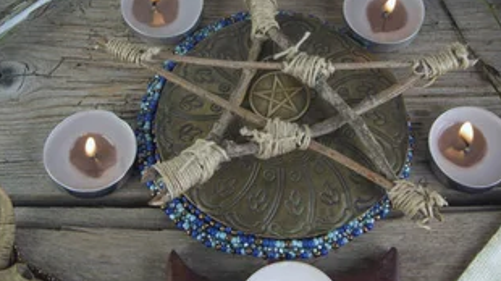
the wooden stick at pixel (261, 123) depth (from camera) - 0.553 m.
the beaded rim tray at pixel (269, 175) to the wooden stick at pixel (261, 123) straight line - 0.023 m.
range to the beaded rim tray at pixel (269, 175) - 0.554 m.
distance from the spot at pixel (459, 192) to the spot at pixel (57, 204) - 0.176 m.
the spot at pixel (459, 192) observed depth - 0.570 m.
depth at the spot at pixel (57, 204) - 0.559 m.
